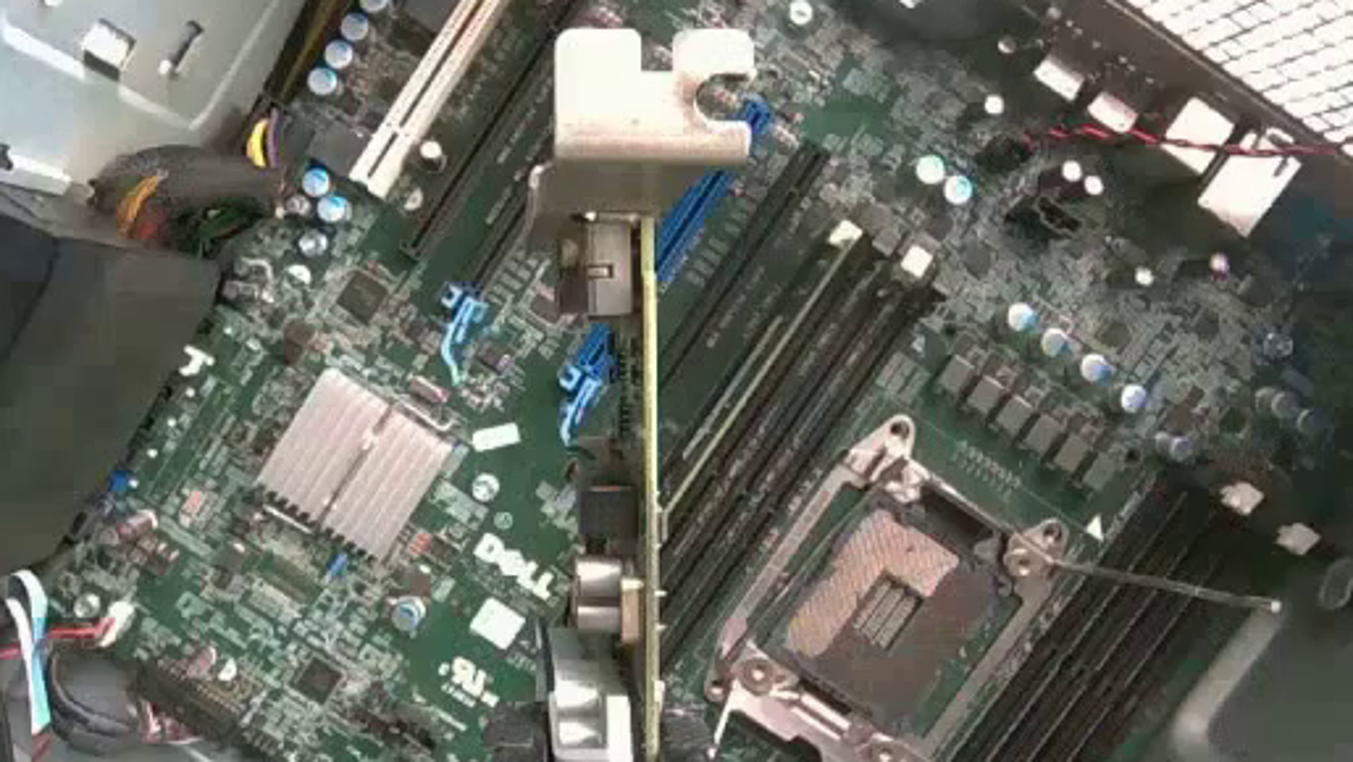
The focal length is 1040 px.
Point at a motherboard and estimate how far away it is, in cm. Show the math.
Pixel: (952, 340)
Edges: (280, 219), (1170, 688)
Size in the image = sqrt((1170 - 280)^2 + (688 - 219)^2) = 1006 px
True size: about 30.6 cm
Distance = focal length * true size / size in the image = 1040 * 30.6 / 1006 = 31.6 cm
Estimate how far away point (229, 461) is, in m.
0.311
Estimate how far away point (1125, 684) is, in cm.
31.6
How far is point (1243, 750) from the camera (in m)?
0.286
